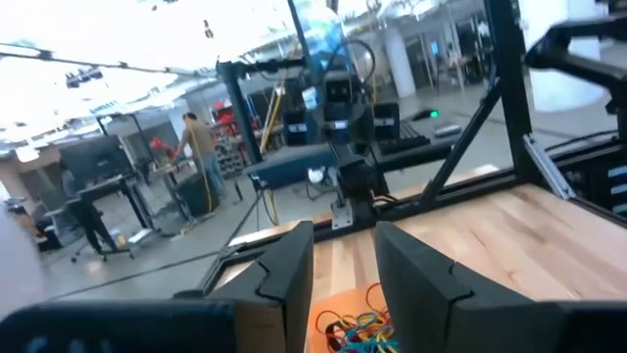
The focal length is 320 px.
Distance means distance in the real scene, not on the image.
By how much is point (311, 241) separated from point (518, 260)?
0.47 meters

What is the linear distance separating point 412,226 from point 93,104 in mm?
4550

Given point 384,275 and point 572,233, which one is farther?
point 572,233

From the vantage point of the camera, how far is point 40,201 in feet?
12.25

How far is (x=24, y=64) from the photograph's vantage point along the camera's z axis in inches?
139.48

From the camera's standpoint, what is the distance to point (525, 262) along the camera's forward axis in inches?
17.52

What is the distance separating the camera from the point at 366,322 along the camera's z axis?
42.8 cm

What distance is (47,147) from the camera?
3.87 m

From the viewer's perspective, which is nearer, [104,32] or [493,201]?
[493,201]

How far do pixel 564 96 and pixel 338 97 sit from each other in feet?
11.63

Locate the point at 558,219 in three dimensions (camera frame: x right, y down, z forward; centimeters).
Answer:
(39.3, 6.4, 50.9)

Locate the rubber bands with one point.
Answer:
[358, 329]

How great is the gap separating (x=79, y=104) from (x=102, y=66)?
0.57m

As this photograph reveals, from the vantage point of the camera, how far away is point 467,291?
6.1 centimetres

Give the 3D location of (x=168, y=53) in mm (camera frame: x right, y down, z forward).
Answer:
(-1761, -1495, 3741)

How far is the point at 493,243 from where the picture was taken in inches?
20.00

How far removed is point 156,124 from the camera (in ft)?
12.99

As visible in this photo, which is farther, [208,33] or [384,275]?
[208,33]
